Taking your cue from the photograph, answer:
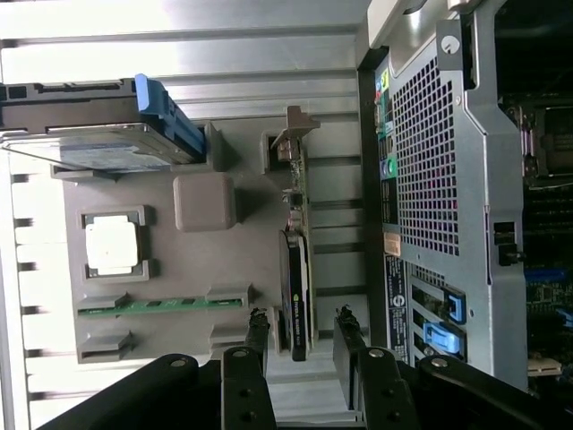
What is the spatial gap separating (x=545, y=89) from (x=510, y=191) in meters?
0.221

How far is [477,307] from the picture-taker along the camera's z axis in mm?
167

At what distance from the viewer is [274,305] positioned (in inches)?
12.56

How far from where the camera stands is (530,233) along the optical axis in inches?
12.03

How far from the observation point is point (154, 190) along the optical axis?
0.309 meters

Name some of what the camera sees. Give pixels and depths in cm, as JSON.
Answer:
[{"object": "gpu", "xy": [293, 296], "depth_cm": 24.2}, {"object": "slatted table", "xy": [179, 55], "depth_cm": 31.4}]

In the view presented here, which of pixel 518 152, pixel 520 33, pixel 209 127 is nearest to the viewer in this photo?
pixel 518 152

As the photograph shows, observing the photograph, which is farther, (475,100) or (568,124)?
(568,124)

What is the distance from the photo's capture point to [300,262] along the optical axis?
0.787 ft

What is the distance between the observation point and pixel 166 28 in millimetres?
313

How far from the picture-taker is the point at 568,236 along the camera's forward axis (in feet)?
1.018

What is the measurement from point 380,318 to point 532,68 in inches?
10.04

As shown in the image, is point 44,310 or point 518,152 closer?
point 518,152

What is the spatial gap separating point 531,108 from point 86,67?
39.4cm

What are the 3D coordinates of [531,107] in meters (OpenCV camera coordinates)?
(0.214, -0.097, 0.303)

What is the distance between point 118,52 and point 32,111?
18.4 centimetres

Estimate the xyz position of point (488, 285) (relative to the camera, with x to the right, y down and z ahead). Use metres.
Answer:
(0.091, 0.030, 0.157)

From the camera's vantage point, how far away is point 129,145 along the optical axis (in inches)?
7.85
